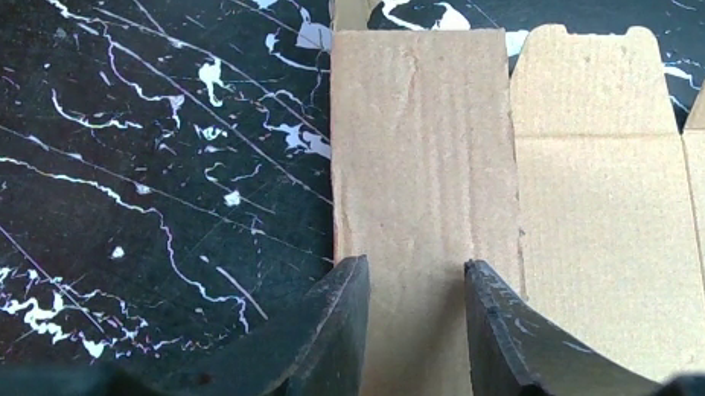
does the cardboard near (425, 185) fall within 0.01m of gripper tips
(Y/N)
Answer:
N
